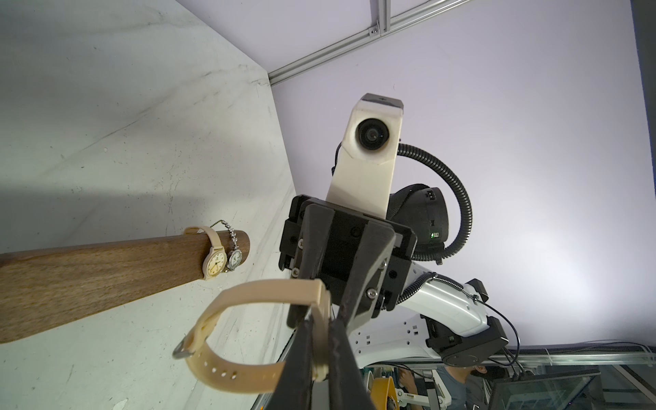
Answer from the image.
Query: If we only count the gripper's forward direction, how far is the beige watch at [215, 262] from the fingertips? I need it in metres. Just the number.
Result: 0.157
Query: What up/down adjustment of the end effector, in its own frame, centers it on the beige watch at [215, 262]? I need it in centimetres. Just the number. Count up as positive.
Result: -10.0
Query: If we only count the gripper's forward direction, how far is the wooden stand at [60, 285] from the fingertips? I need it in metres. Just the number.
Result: 0.053
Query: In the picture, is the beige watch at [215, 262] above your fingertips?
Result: yes
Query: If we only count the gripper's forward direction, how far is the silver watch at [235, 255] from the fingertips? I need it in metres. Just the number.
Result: 0.190
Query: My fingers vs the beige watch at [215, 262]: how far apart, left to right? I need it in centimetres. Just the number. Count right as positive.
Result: -13.1
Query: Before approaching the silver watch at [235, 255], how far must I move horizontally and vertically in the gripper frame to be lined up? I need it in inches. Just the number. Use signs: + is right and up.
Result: (-4.7, -4.6)
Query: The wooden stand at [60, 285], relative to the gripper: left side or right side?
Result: left
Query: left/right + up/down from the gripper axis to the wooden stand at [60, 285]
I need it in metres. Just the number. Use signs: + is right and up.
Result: (-0.178, -0.029)
